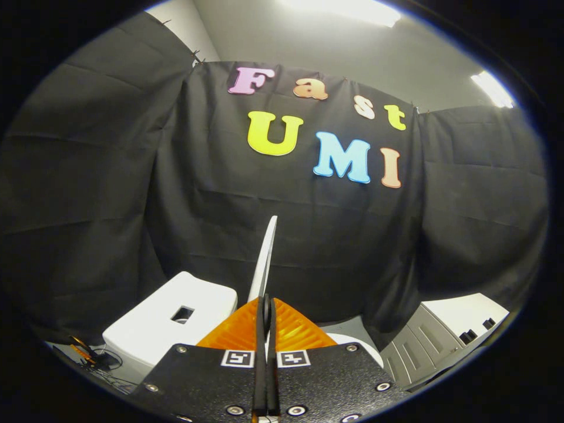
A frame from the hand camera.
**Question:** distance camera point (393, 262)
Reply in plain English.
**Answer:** Around 46.6 inches.

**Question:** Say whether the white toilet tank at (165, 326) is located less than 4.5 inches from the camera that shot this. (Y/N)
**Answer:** N

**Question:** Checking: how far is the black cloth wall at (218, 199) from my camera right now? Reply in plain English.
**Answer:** 39.8 inches from the camera.

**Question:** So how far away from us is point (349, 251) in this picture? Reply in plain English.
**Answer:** The depth is 43.8 inches.

